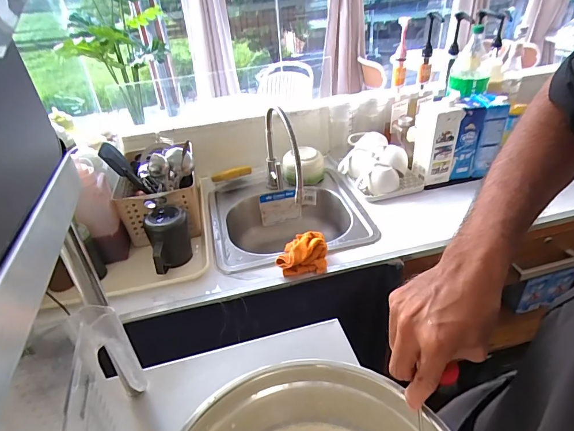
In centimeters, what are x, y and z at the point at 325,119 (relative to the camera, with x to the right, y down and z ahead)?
(11.1, -27.5, 107.5)

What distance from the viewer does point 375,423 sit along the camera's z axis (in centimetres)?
40.2

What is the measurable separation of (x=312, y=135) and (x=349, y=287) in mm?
486

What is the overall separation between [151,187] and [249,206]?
0.254 metres

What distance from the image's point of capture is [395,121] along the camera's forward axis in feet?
3.488

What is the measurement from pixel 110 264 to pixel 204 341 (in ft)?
0.877

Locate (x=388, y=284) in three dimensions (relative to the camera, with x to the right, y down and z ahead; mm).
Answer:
(213, 146, 785)

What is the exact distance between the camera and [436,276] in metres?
0.337

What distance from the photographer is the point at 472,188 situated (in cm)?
96.5

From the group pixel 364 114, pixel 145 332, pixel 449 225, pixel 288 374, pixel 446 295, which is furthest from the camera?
pixel 364 114

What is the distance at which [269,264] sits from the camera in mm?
775

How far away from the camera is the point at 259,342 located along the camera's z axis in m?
0.589

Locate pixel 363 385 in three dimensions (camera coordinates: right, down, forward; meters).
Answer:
(0.079, 0.176, 0.387)

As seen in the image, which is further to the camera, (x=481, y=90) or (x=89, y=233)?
(x=481, y=90)

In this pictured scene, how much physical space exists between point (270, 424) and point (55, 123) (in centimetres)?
76.6

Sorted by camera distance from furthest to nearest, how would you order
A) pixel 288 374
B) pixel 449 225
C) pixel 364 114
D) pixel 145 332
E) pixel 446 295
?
pixel 364 114 > pixel 449 225 > pixel 145 332 > pixel 288 374 > pixel 446 295

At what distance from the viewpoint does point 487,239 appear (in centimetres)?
33.6

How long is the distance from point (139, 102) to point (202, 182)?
1.303m

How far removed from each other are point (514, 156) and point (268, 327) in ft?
1.820

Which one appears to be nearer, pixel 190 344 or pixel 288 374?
pixel 288 374

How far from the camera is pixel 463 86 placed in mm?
967

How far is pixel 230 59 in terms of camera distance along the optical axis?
2.250 meters

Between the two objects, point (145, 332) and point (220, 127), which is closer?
point (145, 332)
